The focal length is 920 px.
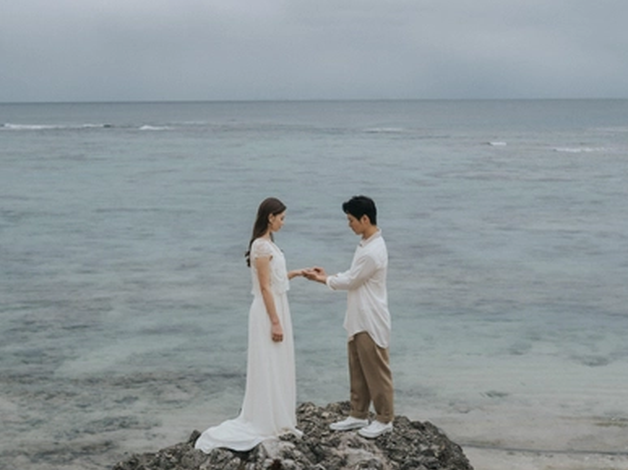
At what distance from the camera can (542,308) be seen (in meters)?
15.2

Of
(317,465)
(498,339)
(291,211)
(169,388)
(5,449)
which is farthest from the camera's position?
(291,211)

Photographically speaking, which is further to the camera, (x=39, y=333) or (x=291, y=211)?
(x=291, y=211)

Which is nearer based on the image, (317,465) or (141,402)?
(317,465)

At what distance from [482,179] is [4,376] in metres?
29.3

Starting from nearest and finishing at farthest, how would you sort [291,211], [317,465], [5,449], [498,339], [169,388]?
1. [317,465]
2. [5,449]
3. [169,388]
4. [498,339]
5. [291,211]

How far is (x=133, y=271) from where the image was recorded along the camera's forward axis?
18327 mm

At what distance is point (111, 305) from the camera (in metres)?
15.3

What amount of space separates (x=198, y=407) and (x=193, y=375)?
4.05 ft

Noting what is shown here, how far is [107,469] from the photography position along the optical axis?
342 inches

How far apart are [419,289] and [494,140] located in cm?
5619

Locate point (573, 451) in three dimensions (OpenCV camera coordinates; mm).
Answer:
(2536, 2115, 9135)

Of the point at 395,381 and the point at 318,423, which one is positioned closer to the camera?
the point at 318,423

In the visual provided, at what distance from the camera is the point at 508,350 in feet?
41.7

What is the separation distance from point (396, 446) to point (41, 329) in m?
8.58

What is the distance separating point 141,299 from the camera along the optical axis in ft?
51.8

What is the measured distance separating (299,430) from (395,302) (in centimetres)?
904

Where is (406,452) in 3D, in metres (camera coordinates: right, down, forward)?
(0.64, 1.51, 6.46)

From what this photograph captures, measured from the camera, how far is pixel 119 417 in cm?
1004

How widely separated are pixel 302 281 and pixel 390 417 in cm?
1052

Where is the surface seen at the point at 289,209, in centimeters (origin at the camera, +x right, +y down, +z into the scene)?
(-76, -78, 2857)

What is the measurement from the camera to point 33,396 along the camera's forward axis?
1070 cm

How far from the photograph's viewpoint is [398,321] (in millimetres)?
14264
